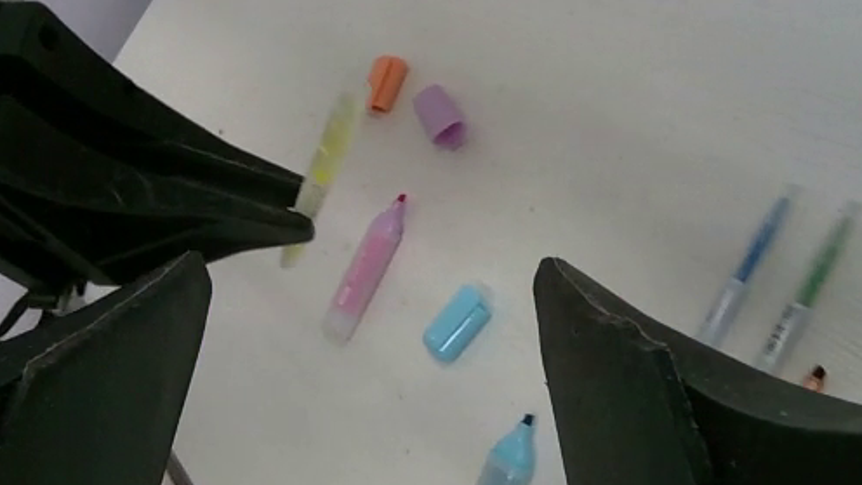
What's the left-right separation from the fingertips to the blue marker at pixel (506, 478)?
2.4 inches to the right
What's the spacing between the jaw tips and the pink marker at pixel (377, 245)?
11.7 inches
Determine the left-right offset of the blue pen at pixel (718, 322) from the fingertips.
6.2 inches to the right
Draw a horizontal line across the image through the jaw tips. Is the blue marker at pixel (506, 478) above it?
no
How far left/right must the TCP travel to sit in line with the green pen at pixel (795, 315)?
7.3 inches to the right
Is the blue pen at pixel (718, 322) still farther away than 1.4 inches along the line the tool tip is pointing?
yes
